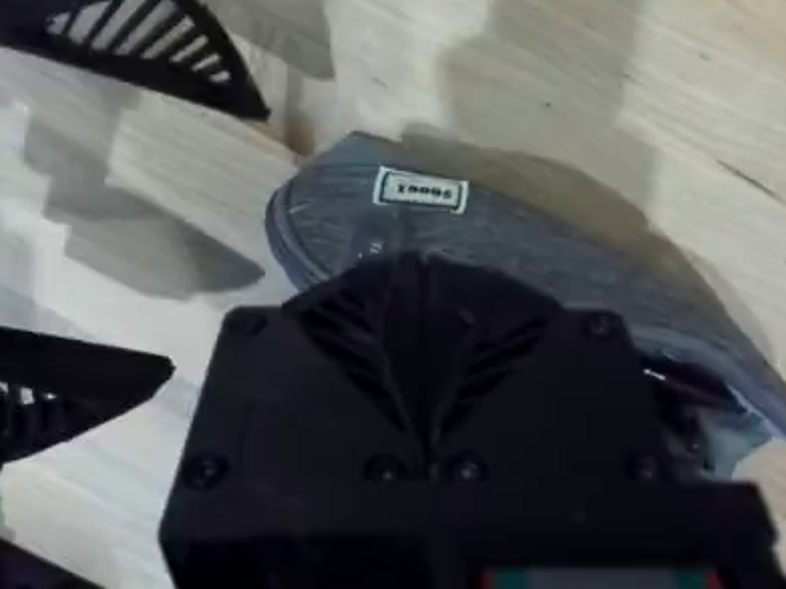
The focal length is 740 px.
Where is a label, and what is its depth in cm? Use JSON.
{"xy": [403, 187], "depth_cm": 29.4}
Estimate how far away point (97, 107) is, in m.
0.340
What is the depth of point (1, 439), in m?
0.235
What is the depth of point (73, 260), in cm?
36.4
